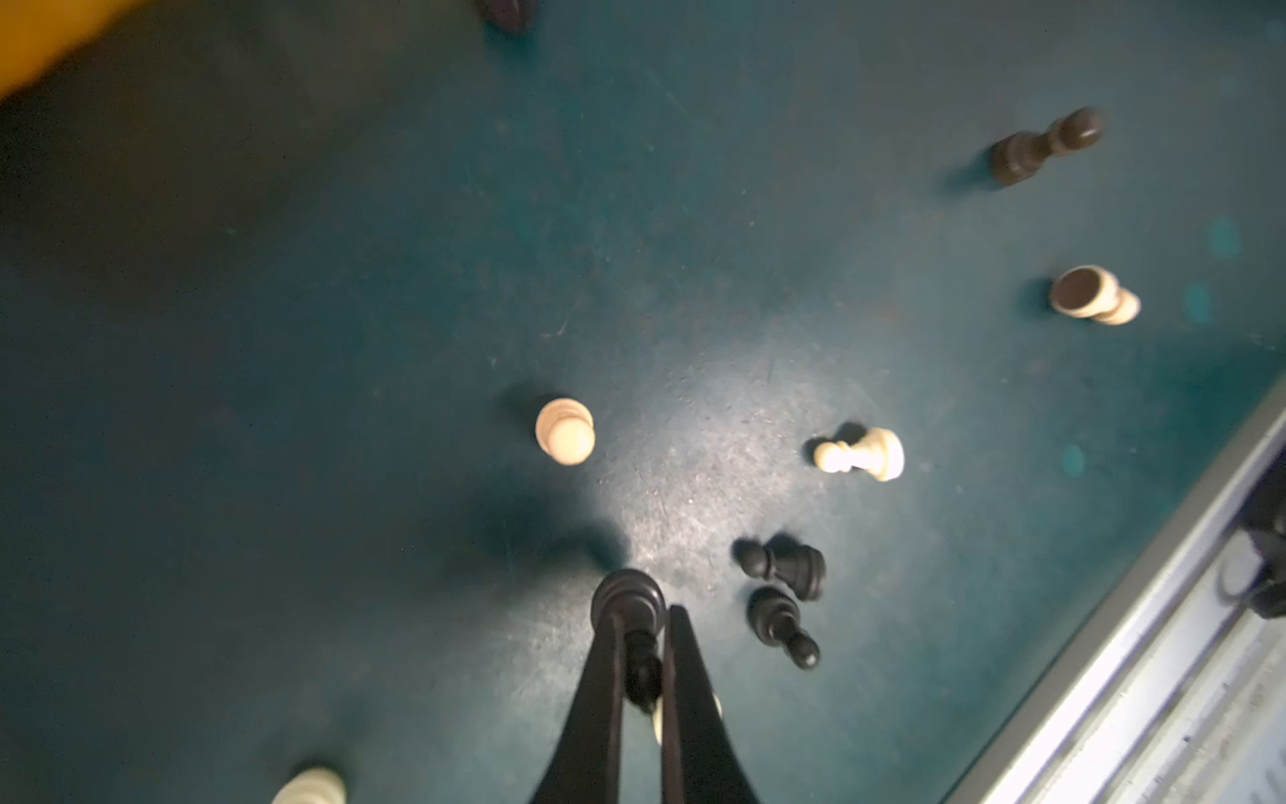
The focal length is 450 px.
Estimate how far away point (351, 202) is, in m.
0.117
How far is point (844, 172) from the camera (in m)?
0.147
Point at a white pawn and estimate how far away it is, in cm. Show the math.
Position in the image: (877, 456)
Opposite edges: (820, 444), (904, 458)
Span in pixels = √((904 − 820)² + (458 − 444)²) = 85 px
True span ≈ 2.7 cm
Depth = focal length × true span / span in pixels = 450 × 2.7 / 85 = 14.3 cm
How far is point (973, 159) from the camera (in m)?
0.158
